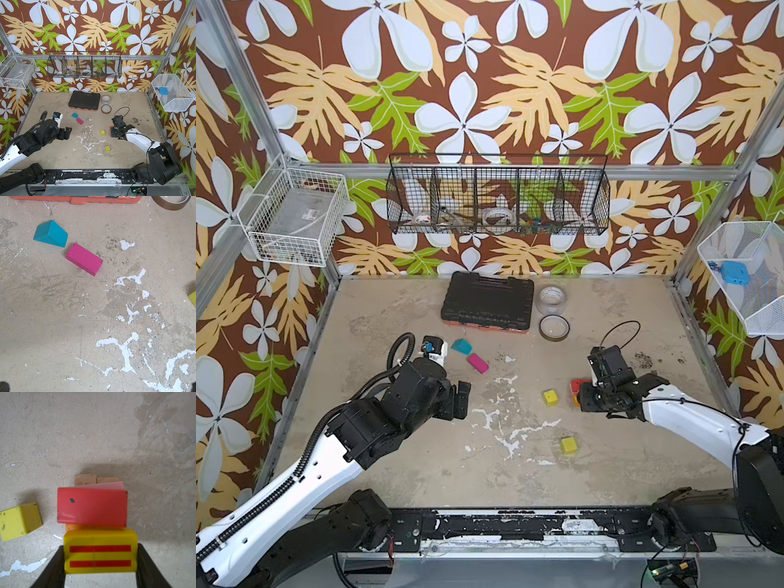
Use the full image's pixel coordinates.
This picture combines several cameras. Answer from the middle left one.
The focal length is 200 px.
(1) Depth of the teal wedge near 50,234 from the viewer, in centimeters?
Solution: 33.4 centimeters
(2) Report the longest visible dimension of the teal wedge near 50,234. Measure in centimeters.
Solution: 5.6 centimeters
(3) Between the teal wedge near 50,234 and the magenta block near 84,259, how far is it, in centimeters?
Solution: 6.9 centimeters
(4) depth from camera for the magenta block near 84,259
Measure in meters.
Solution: 0.339 meters
